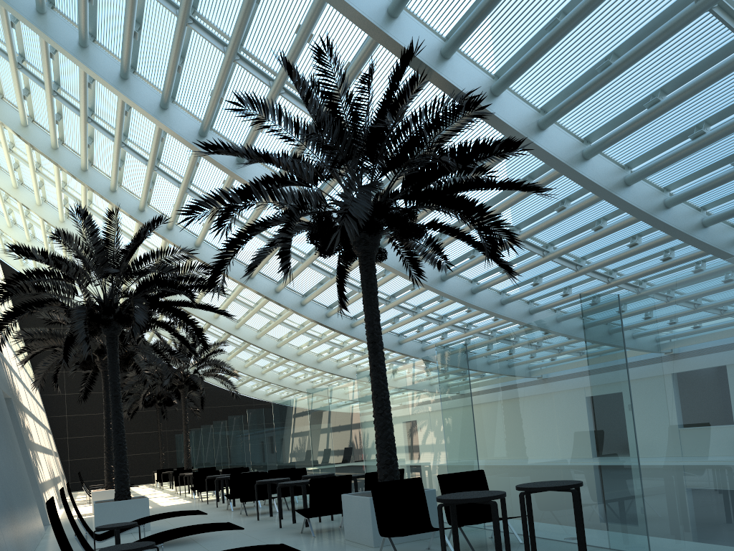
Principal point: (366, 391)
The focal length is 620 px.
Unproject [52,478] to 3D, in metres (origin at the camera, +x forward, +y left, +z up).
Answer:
(22.37, 11.25, -3.09)

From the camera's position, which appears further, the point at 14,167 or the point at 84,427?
the point at 84,427

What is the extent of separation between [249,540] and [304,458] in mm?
6142

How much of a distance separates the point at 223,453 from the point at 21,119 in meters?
12.7

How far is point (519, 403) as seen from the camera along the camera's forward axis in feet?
26.1

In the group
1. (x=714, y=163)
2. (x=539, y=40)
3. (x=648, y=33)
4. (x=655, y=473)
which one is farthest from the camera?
(x=714, y=163)

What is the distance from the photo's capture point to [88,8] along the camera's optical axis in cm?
1209

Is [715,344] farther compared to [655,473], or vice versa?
[655,473]

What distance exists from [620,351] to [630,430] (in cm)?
79

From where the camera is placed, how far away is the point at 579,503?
6.64 metres

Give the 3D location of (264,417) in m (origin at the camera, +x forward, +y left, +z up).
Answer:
(19.24, 3.17, -0.80)

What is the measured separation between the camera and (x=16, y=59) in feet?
49.8

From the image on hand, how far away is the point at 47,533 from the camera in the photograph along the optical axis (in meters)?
13.6

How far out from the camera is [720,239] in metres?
11.5

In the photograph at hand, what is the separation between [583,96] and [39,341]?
16011 millimetres

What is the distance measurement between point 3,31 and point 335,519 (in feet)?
43.6

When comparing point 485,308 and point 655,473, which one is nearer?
point 655,473

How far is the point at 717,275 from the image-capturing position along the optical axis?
5.41m

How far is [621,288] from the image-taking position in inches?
581

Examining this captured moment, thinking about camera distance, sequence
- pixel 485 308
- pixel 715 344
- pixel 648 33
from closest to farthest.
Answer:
pixel 715 344 → pixel 648 33 → pixel 485 308

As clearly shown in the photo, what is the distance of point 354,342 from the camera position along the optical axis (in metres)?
23.7

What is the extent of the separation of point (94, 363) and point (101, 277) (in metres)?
7.60

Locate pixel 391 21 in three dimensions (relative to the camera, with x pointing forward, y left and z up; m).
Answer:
(9.04, -0.35, 5.35)
